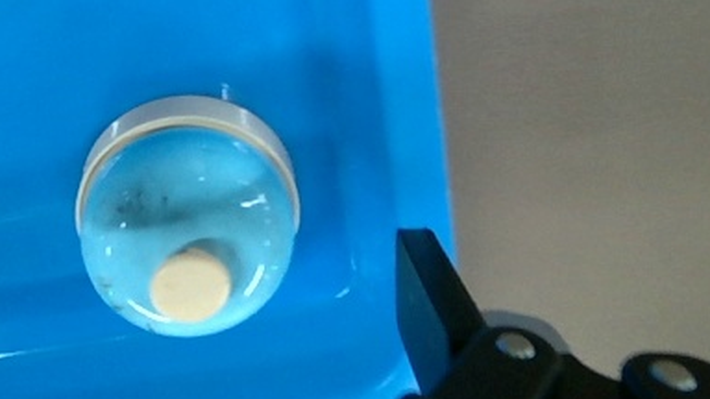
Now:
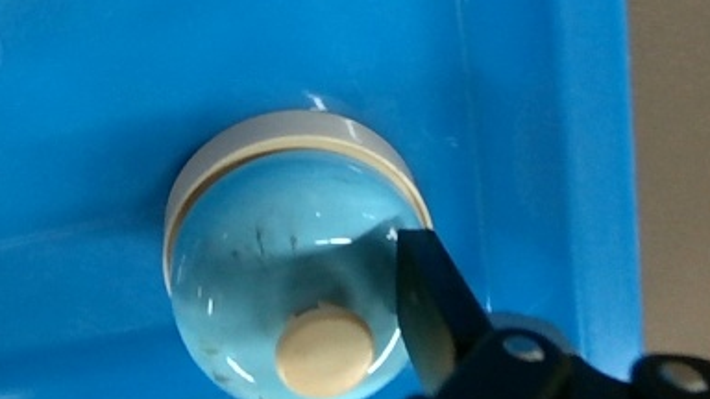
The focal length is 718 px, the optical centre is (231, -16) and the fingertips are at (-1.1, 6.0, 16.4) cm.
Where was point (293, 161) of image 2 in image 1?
[175, 136]
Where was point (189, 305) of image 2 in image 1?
[94, 250]
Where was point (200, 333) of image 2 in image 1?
[100, 271]
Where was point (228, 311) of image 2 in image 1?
[119, 254]
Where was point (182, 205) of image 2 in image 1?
[90, 172]
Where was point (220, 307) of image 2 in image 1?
[116, 251]
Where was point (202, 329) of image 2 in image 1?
[102, 269]
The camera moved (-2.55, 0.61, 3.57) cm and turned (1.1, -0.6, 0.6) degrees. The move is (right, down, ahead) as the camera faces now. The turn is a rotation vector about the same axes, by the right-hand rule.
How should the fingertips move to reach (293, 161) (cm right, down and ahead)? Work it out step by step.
In image 1: (175, 136)
Lens distortion: small
With the camera's turn undone = (175, 136) rotated by (-1.1, 0.6, -0.6) degrees = (184, 151)
Disparity in x = 184 − 293 = -109 px
Pixels from centre = 184 − 231 = -47 px
Depth = (focal length × move right − pixels from centre × move ahead) / disparity = (718 × (-2.55) − (-47) × 3.57) / (-109) = (-1830.9 − (-167.79)) / (-109) = -1663.11 / (-109) = 15.3 cm
Right of the camera = (x − centre x) × depth / focal length = (293 − 231) × 15.3 / 718 = 1.3 cm
Down from the camera = (y − centre y) × depth / focal length = (161 − (-16)) × 15.3 / 718 = 3.8 cm
From the fingertips = (right, down, depth) − fingertips = (1.3, 3.8, 15.3) − (-1.1, 6.0, 16.4) = (2.4, -2.2, -1.1) cm
Between the fingers? no
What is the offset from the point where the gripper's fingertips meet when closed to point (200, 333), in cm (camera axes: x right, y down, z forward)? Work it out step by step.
In image 1: (100, 271)
Lens distortion: small
With the camera's turn undone = (100, 271) rotated by (-1.1, 0.6, -0.6) degrees = (110, 288)
Disparity in x = 110 − 200 = -90 px
Pixels from centre = 110 − 231 = -121 px
Depth = (focal length × move right − pixels from centre × move ahead) / disparity = (718 × (-2.55) − (-121) × 3.57) / (-90) = (-1830.9 − (-431.97)) / (-90) = -1398.93 / (-90) = 15.5 cm
Right of the camera = (x − centre x) × depth / focal length = (200 − 231) × 15.5 / 718 = -0.7 cm
Down from the camera = (y − centre y) × depth / focal length = (333 − (-16)) × 15.5 / 718 = 7.5 cm
From the fingertips = (right, down, depth) − fingertips = (-0.7, 7.5, 15.5) − (-1.1, 6.0, 16.4) = (0.4, 1.5, -0.9) cm
Between the fingers? maybe
